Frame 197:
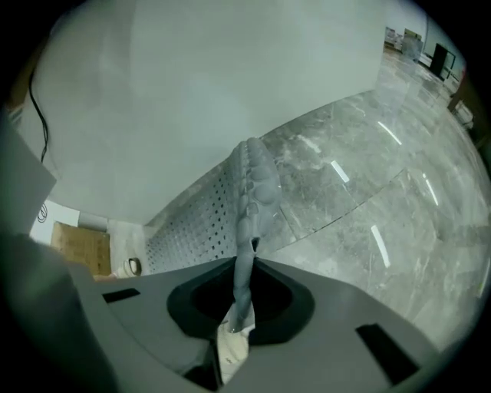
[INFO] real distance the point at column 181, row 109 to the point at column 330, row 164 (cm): 39
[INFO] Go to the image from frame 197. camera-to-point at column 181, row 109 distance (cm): 20
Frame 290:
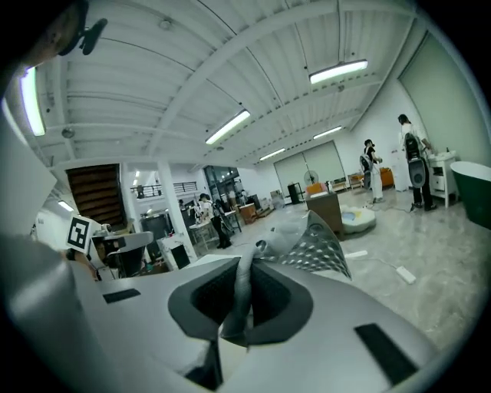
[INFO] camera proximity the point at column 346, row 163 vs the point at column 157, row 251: point at column 157, row 251
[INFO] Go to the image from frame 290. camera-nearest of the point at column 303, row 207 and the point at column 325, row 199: point at column 325, row 199
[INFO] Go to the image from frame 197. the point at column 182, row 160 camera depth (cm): 33
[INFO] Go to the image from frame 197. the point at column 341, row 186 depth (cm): 24
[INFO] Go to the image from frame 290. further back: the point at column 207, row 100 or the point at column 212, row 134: point at column 212, row 134
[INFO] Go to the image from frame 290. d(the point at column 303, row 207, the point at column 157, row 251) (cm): 495
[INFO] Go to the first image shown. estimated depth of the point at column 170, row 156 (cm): 29
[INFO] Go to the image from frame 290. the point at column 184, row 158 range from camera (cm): 296
